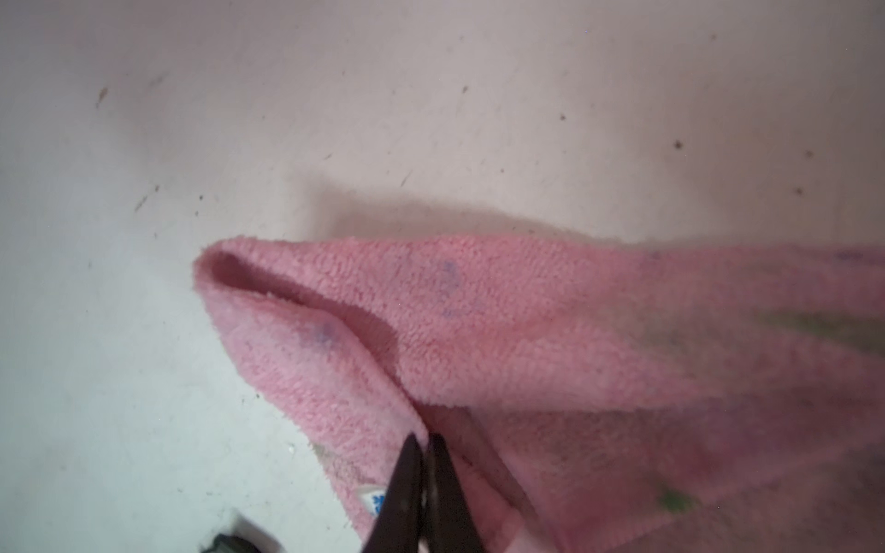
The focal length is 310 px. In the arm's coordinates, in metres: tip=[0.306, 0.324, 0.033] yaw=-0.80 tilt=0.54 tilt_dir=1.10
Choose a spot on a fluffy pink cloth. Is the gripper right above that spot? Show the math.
Fluffy pink cloth: at (650, 459)
Where the gripper would land: (440, 425)
Gap right in the image ≈ 0.064 m
Gap up in the image ≈ 0.002 m
Image right, in the arm's axes = (cos(yaw), sin(yaw)) = (cos(-0.80), sin(-0.80)) = (0.697, -0.717)
Image up, in the arm's axes = (-sin(yaw), cos(yaw)) = (0.717, 0.697)
Move = gap right · image right + gap up · image up = 0.064 · (0.697, -0.717) + 0.002 · (0.717, 0.697) = (0.046, -0.044) m
Target = tip + move = (0.306, 0.324) + (0.046, -0.044) = (0.352, 0.280) m
Distance to move = √(0.046² + (-0.044)²) = 0.064 m
Lined up (within 0.02 m)? 0.064 ≥ 0.02, so no
